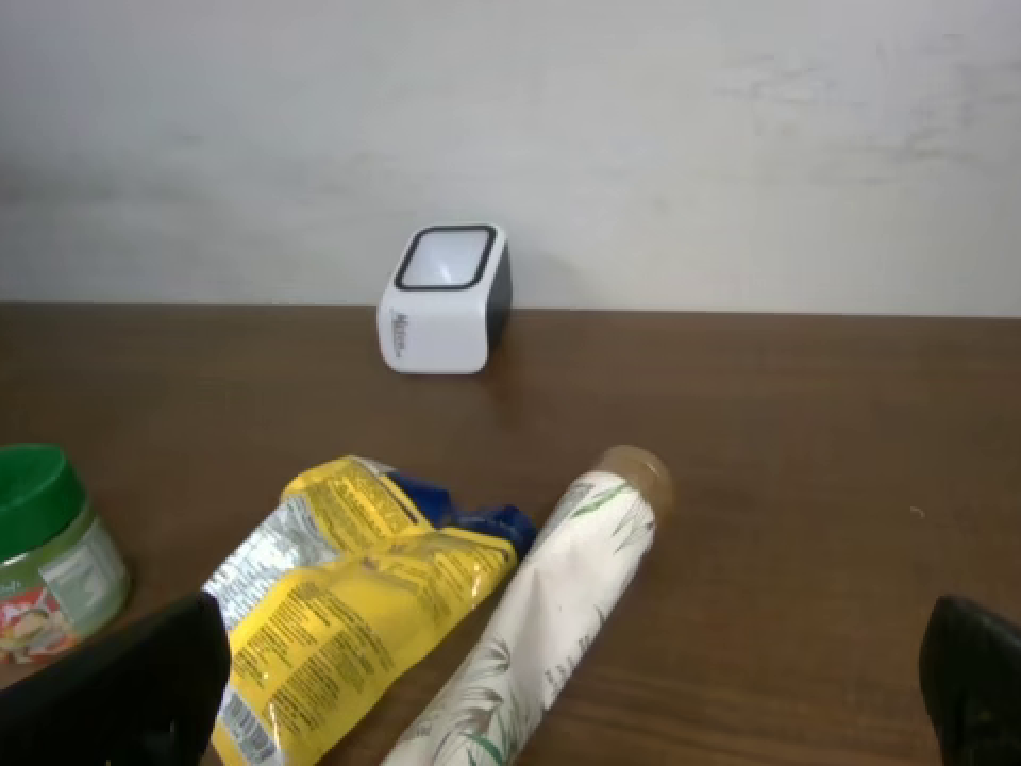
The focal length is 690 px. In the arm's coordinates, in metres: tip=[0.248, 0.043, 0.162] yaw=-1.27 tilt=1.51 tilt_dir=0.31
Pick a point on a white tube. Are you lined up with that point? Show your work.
White tube: at (477, 722)
Spot straight below the gripper: below the picture
Error right in the picture ≈ -0.039 m
Error up in the picture ≈ 0.076 m
Picture right, in the arm's axes = (cos(yaw), sin(yaw)) = (cos(-1.27), sin(-1.27)) = (0.296, -0.955)
Picture up, in the arm's axes = (-sin(yaw), cos(yaw)) = (0.955, 0.296)
Move = error right × picture right + error up × picture up = -0.039 × (0.296, -0.955) + 0.076 × (0.955, 0.296) = (0.061, 0.060) m
New position = tip + move = (0.248, 0.043) + (0.061, 0.060) = (0.309, 0.103) m
Distance to move = √(0.061² + 0.060²) = 0.086 m
Lined up (within 0.02 m)? 0.086 ≥ 0.02, so no
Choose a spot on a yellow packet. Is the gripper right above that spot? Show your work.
Yellow packet: at (354, 609)
Spot straight below the gripper: below the picture
Error right in the picture ≈ -0.106 m
Error up in the picture ≈ 0.149 m
Picture right, in the arm's axes = (cos(yaw), sin(yaw)) = (cos(-1.27), sin(-1.27)) = (0.296, -0.955)
Picture up, in the arm's axes = (-sin(yaw), cos(yaw)) = (0.955, 0.296)
Move = error right × picture right + error up × picture up = -0.106 × (0.296, -0.955) + 0.149 × (0.955, 0.296) = (0.111, 0.145) m
New position = tip + move = (0.248, 0.043) + (0.111, 0.145) = (0.359, 0.188) m
Distance to move = √(0.111² + 0.145²) = 0.183 m
Lined up (within 0.02 m)? 0.183 ≥ 0.02, so no
